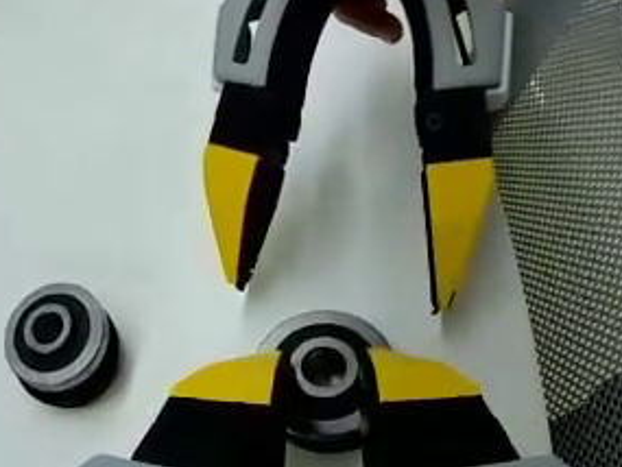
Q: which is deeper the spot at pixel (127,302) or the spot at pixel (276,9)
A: The spot at pixel (127,302) is the farther one.
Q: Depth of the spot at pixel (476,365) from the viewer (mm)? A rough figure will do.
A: I'd estimate 145 millimeters.
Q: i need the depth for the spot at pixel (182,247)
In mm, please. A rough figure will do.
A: 184 millimeters from the camera.
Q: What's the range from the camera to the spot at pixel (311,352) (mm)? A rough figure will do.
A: Looks like 133 millimeters.
